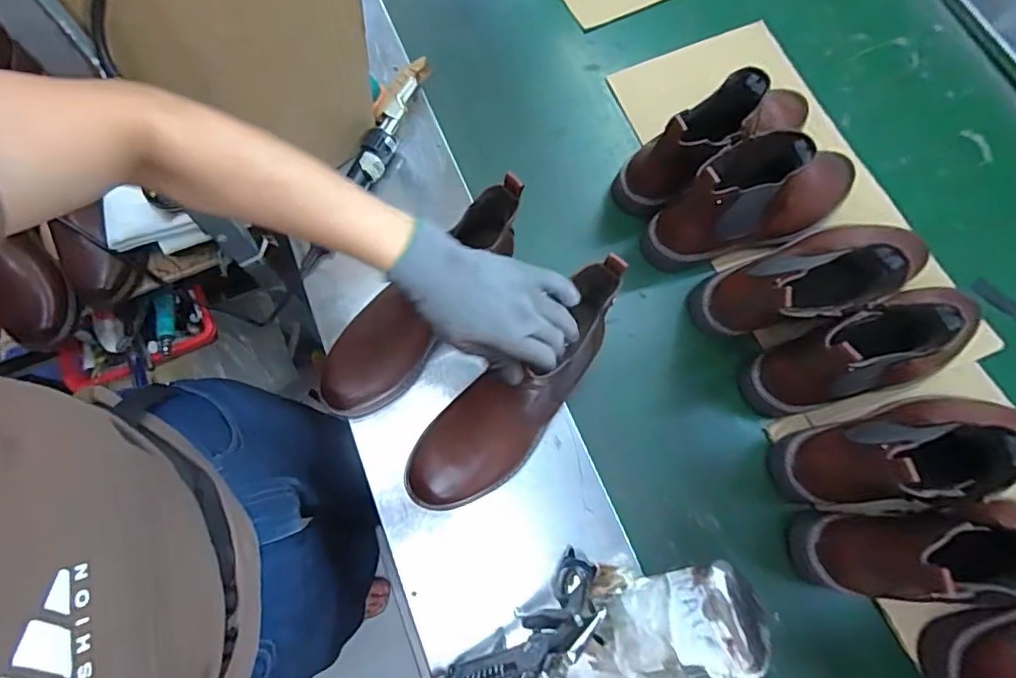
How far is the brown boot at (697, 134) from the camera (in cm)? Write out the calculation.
Opposite edges: (612, 202), (797, 92)
Actual size ≈ 25.7 cm
Size in the image = √((797 - 612)² + (202 - 92)²) = 215 px
Focal length ≈ 530 px
Depth = focal length × actual size / size in the image = 530 × 25.7 / 215 = 63.4 cm
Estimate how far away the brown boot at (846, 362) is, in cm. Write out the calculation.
Opposite edges: (747, 400), (980, 310)
Actual size ≈ 25.4 cm
Size in the image = √((980 - 747)² + (400 - 310)²) = 250 px
Depth = focal length × actual size / size in the image = 530 × 25.4 / 250 = 53.8 cm
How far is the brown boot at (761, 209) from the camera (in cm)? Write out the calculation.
Opposite edges: (643, 235), (855, 175)
Actual size ≈ 25.4 cm
Size in the image = √((855 - 643)² + (235 - 175)²) = 220 px
Depth = focal length × actual size / size in the image = 530 × 25.4 / 220 = 61.2 cm
